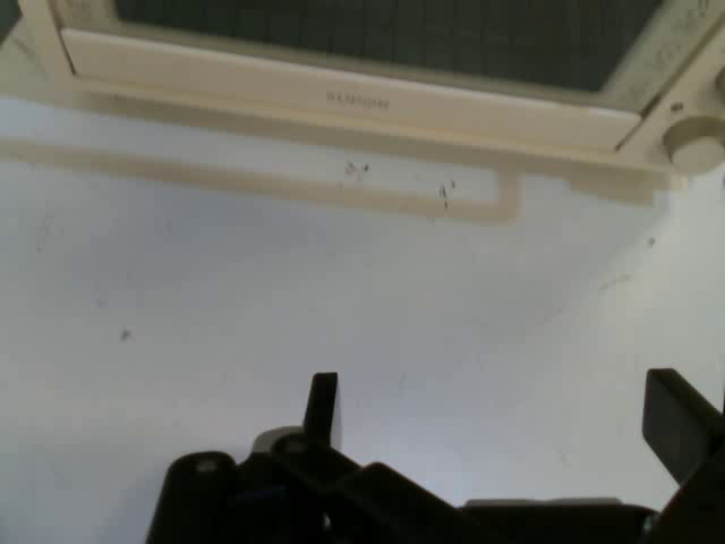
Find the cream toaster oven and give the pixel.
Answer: 340,96
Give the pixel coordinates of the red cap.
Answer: not in frame
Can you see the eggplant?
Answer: nope
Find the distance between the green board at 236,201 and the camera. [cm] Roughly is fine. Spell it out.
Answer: can't see any green board
